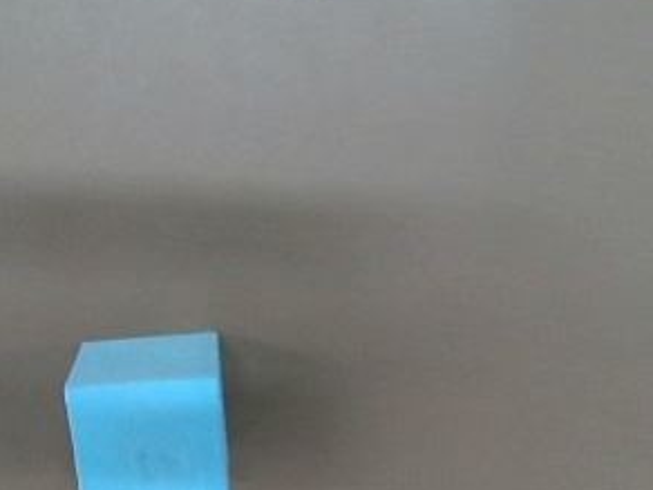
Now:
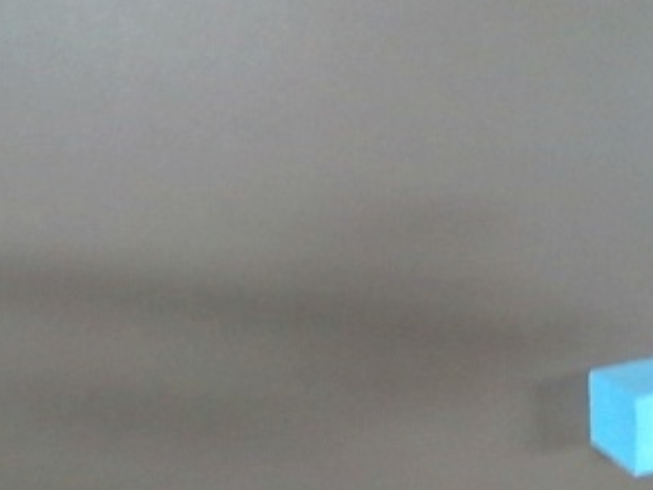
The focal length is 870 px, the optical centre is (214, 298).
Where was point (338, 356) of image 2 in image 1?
out of view
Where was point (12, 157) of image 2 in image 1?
[575, 287]
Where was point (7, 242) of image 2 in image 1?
[558, 401]
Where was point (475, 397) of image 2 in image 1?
out of view
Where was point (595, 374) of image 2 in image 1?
out of view
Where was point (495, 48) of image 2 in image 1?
out of view
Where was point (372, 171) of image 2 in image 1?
out of view
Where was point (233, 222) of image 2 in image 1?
out of view
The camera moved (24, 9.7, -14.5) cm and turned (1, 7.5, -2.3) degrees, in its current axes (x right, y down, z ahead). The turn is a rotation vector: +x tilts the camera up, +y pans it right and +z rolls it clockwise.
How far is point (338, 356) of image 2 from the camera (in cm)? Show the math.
In image 1: out of view, so can't triangulate
Estimated depth ≈ 61.7 cm
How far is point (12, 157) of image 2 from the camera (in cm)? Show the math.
In image 1: (575, 287)
Lens distortion: small
Corrected for the turn = (575, 287) rotated by (-1, -7.5, 2.3) degrees = (448, 314)
Disparity in x = 448 − 12 = 436 px
Pixels from centre = 448 − 214 = 234 px
Depth = (focal length × move right − pixels from centre × move ahead) ÷ disparity = (870 × 24 − 234 × (-14.5)) ÷ 436 = (20880 − (-3393)) ÷ 436 = 24273 ÷ 436 = 55.7 cm
